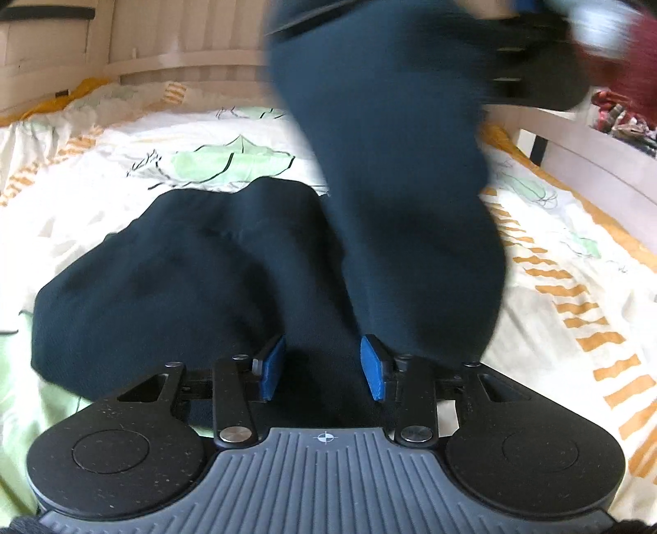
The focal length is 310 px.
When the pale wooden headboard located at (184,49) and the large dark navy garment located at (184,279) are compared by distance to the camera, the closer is the large dark navy garment.
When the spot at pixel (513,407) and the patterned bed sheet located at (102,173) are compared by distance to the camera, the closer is the spot at pixel (513,407).
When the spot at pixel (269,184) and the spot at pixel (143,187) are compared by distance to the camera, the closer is the spot at pixel (269,184).
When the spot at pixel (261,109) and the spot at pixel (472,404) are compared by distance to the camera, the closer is the spot at pixel (472,404).
